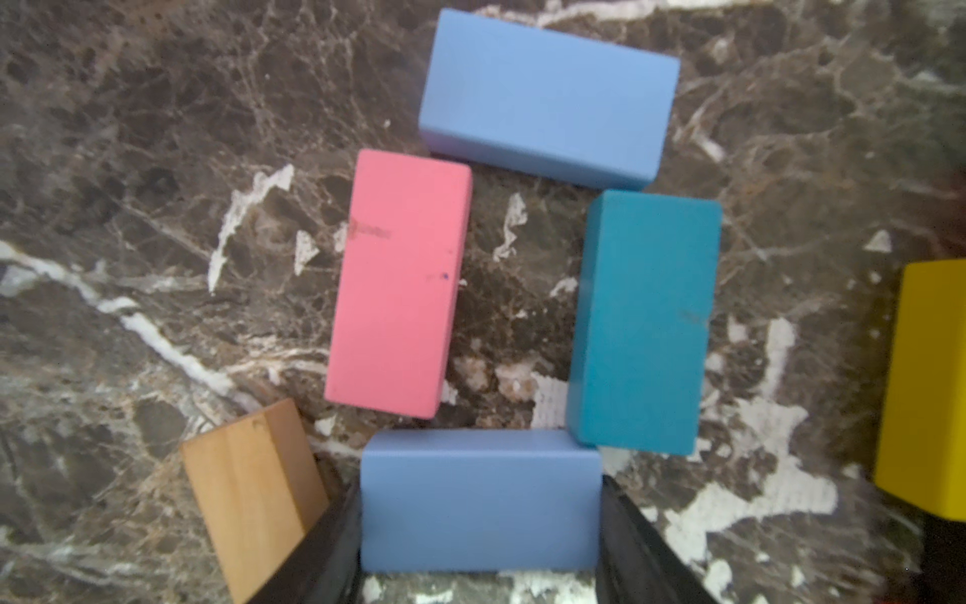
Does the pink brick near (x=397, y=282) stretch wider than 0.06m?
no

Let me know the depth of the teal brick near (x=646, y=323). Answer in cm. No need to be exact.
Around 8cm.

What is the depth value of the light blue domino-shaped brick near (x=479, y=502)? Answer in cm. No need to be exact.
The camera is 8cm from the light blue domino-shaped brick near (x=479, y=502).

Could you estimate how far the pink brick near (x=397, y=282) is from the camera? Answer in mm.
Looks like 85mm.

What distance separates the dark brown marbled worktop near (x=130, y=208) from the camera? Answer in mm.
Close to 102mm.

